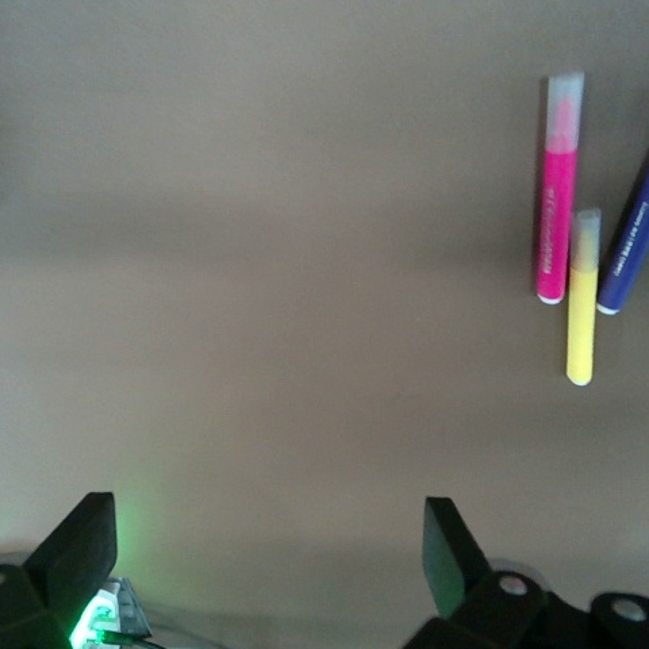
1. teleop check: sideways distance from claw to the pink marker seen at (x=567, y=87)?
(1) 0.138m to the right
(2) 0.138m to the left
1
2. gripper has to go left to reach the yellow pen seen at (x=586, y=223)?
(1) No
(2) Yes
1
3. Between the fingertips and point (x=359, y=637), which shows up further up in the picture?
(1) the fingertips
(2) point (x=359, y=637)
1
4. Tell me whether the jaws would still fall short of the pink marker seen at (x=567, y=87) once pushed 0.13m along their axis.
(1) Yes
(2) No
2
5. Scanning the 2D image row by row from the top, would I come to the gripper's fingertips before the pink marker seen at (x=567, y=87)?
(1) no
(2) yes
1
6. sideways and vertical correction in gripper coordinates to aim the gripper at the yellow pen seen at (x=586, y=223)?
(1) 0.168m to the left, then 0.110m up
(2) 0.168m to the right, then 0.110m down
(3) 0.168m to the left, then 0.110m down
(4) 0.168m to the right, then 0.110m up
4
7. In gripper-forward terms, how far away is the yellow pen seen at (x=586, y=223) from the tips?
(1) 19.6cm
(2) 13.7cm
2
